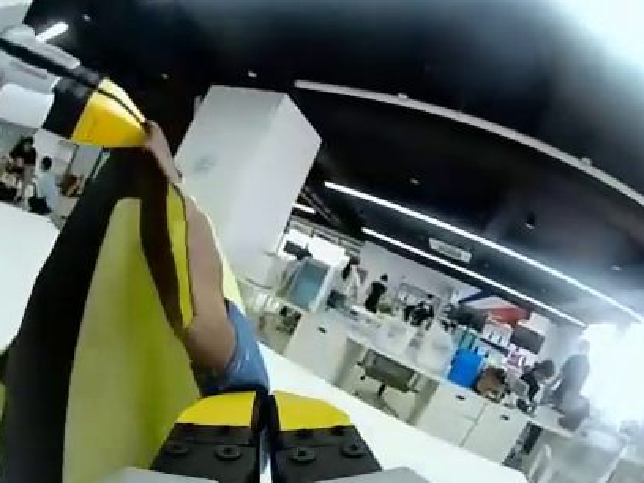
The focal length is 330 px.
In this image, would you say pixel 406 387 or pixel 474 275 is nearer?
pixel 406 387

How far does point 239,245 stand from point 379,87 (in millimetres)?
2043

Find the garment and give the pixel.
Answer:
(93,357)

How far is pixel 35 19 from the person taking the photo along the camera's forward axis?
2575 mm

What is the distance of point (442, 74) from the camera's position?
7.865ft

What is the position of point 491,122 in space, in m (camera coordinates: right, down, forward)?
(1.436, -0.966, 2.390)

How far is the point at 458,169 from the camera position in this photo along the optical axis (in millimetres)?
3606

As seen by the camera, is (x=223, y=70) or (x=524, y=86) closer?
(x=524, y=86)

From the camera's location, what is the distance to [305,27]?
2393 mm

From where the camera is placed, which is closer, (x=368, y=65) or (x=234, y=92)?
(x=368, y=65)

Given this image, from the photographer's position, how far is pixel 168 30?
278.3cm

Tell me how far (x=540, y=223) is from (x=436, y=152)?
1.813 meters

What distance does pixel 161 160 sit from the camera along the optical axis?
17.5 cm

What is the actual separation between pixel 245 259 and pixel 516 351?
14.723ft

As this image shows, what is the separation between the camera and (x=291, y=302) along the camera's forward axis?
2690mm

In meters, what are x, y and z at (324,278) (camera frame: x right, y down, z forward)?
(0.020, 0.283, 2.556)

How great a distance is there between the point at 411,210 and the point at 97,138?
5134mm

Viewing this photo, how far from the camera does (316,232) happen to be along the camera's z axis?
6.053 meters
